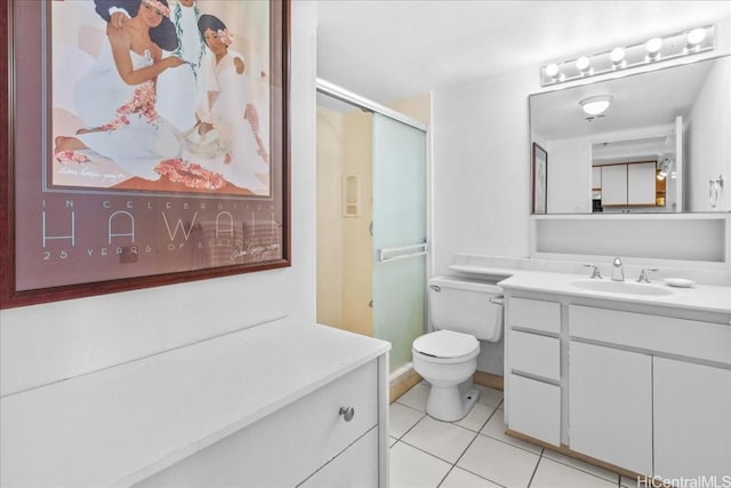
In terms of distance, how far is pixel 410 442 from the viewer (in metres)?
2.03

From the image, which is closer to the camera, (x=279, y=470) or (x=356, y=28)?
(x=279, y=470)

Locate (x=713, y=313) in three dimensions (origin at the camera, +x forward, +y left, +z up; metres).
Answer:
(1.49, -1.44, -0.29)

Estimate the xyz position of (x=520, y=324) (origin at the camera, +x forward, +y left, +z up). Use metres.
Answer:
(1.97, -0.84, -0.43)

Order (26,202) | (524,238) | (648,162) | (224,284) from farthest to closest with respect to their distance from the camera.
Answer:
1. (524,238)
2. (648,162)
3. (224,284)
4. (26,202)

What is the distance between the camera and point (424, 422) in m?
2.23

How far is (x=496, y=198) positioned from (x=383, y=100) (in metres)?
1.26

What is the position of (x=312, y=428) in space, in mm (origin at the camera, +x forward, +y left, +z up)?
(848, 124, -431)

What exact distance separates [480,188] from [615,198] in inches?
33.3

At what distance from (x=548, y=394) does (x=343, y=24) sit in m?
2.21

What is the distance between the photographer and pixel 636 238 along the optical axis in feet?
7.25

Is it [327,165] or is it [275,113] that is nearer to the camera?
[275,113]

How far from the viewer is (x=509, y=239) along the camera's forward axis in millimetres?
2592

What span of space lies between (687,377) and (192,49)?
7.30 feet

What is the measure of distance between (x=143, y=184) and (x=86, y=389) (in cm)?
48

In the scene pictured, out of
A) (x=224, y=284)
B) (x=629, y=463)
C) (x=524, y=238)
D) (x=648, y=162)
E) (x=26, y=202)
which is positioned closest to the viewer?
(x=26, y=202)

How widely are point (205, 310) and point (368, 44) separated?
69.9 inches

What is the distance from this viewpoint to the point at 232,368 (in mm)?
895

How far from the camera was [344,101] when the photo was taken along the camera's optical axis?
2.10 m

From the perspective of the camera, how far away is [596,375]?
1.75 m

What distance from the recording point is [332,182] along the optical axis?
2.80 metres

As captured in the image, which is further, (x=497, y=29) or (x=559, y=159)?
(x=559, y=159)

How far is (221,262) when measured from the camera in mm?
1095
